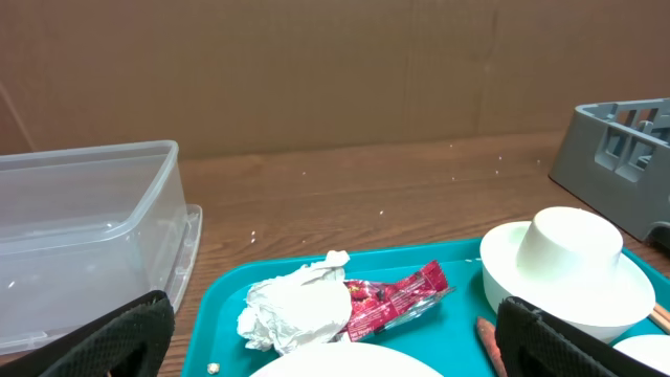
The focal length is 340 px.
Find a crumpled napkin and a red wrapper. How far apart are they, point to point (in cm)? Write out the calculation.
Crumpled napkin: at (295, 308), depth ≈ 25.4 cm
Red wrapper: at (393, 302), depth ≈ 27.9 cm
Gap across the image ≈ 7.7 cm
Depth gap = 27.9 − 25.4 = 2.5 cm
Distance = √(gap across the image² + depth gap²) = √(7.7² + 2.5²) = 8.1 cm
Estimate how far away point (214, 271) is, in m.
0.35
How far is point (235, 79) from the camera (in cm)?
54.5
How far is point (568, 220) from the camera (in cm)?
26.2
